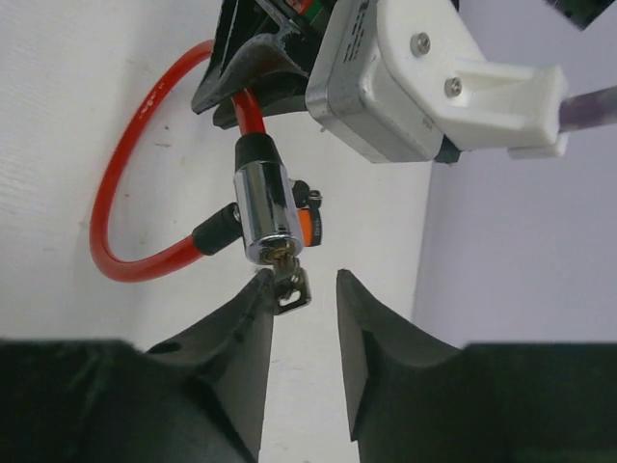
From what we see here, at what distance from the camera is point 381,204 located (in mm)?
573

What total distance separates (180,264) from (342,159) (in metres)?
0.360

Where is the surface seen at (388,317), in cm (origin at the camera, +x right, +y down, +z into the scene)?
(2.0, 2.1, 9.6)

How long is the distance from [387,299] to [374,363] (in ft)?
1.765

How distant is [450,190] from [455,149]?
0.588m

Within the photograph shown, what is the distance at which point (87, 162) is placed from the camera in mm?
300

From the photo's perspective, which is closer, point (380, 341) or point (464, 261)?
point (380, 341)

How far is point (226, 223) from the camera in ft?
0.533

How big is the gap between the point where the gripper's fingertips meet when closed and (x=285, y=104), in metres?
0.104

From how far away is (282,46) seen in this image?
5.47 inches

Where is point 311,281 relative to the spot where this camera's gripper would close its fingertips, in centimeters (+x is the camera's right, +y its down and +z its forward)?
(0.4, 4.2, 32.5)

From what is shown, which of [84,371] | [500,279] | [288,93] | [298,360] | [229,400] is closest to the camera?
[84,371]

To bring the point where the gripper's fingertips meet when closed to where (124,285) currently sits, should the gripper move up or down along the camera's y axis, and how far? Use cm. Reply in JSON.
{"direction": "down", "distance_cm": 2.7}

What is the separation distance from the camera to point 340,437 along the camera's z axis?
0.517 meters

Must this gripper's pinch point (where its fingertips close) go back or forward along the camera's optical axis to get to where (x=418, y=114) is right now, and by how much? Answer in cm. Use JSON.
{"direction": "back", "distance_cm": 4.3}

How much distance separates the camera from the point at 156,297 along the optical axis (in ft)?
1.118

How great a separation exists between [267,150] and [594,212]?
53.7 cm

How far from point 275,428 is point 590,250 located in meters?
0.477

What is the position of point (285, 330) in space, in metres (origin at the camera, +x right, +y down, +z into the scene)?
(-0.029, 0.114, 0.447)

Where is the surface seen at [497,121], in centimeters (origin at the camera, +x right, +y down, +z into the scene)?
(5.3, -3.2, 10.6)

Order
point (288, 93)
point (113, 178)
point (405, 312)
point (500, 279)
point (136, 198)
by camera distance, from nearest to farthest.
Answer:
point (288, 93) → point (113, 178) → point (136, 198) → point (500, 279) → point (405, 312)

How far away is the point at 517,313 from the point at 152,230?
1.687 feet

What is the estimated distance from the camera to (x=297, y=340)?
0.459m

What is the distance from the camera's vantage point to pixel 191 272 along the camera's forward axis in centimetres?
36.3

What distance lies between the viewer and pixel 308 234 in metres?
0.440

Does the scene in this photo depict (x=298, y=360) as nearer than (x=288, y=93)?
No

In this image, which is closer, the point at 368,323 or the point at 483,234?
the point at 368,323
